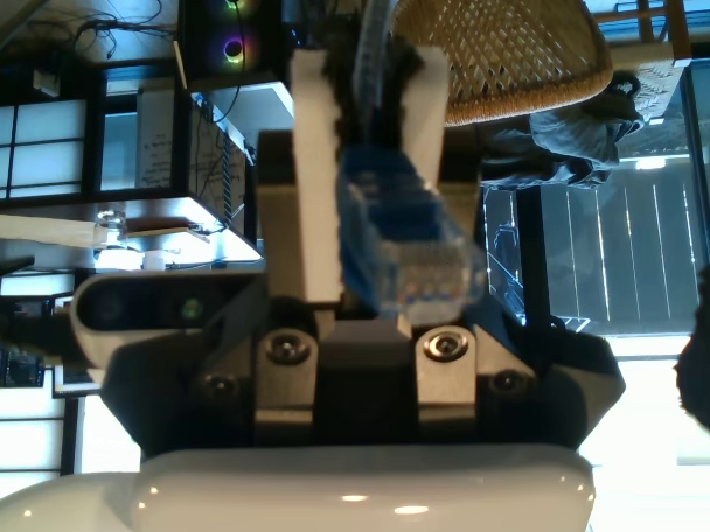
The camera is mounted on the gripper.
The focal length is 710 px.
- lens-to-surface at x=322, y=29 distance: 1.96 metres
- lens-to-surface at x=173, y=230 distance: 1.87 metres
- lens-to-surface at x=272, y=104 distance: 1.72 metres
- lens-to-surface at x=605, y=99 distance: 1.78 metres
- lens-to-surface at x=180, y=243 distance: 1.98 metres
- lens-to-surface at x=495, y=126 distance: 1.83 metres
